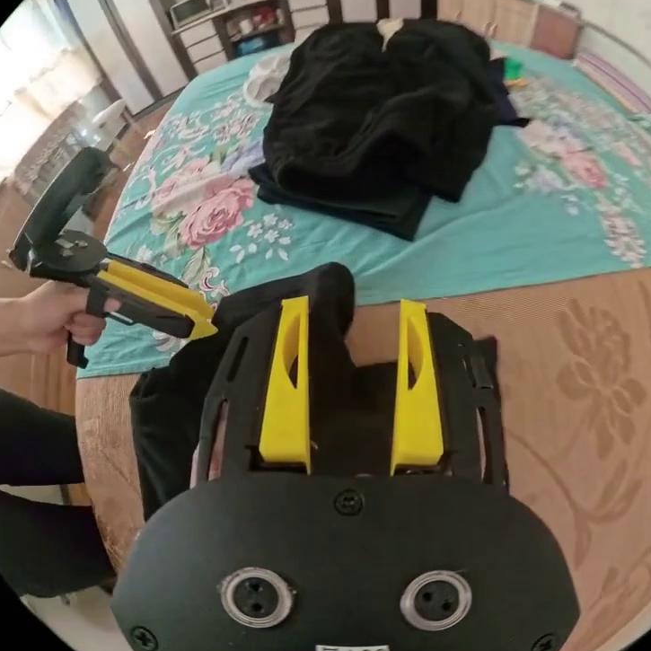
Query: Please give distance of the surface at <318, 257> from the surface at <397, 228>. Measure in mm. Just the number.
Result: 89
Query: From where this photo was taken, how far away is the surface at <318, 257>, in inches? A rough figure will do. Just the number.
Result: 10
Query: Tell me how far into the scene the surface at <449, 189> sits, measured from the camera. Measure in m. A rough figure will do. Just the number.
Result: 0.24
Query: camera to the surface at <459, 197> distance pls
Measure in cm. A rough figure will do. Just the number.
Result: 25
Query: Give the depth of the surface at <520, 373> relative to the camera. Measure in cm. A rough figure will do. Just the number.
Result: 19
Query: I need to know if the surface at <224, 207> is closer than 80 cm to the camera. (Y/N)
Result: Y.
